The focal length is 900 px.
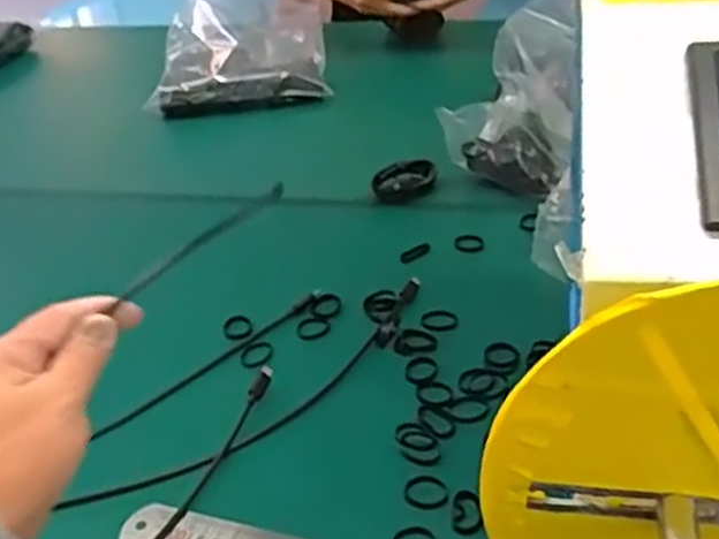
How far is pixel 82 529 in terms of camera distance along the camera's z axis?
1.804 ft

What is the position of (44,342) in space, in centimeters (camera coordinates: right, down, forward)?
(-14.1, 3.3, 40.5)

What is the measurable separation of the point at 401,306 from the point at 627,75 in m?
0.379

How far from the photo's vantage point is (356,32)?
4.731ft

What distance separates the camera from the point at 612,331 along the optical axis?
0.950 ft

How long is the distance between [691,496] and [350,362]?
390 millimetres

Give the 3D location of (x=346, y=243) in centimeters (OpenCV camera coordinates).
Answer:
(-1.2, -2.5, 84.6)

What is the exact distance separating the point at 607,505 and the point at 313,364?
0.382 meters

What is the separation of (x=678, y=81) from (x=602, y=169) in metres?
0.057

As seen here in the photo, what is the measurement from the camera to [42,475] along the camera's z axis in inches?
14.53

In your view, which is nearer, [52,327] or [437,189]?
[52,327]

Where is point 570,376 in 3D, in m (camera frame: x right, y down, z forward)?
(0.071, 0.036, 0.301)

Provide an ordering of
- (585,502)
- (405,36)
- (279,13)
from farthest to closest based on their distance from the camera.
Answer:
(279,13), (405,36), (585,502)

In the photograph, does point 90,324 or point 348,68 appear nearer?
point 90,324

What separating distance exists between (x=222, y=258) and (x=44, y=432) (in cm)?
45.8

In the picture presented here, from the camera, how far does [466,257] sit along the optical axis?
818 mm

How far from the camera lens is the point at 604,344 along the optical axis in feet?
0.960

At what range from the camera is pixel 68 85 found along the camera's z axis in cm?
154.5

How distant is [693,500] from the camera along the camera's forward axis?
31.8cm

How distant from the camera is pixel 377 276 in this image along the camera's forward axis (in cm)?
79.2

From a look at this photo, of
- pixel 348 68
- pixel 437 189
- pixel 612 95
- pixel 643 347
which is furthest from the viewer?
pixel 348 68

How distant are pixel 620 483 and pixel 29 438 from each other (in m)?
0.233

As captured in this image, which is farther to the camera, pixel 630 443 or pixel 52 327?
pixel 52 327
